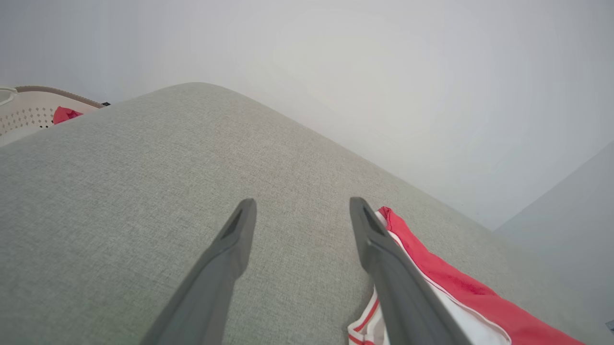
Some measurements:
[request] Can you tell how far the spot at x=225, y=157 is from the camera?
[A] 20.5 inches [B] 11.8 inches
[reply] [B] 11.8 inches
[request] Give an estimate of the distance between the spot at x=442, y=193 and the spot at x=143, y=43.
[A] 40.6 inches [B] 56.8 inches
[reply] [A] 40.6 inches
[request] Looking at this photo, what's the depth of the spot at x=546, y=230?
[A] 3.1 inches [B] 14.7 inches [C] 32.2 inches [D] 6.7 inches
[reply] [C] 32.2 inches
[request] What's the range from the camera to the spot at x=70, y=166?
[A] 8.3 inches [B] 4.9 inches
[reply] [A] 8.3 inches
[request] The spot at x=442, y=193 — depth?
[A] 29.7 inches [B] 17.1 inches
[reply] [A] 29.7 inches
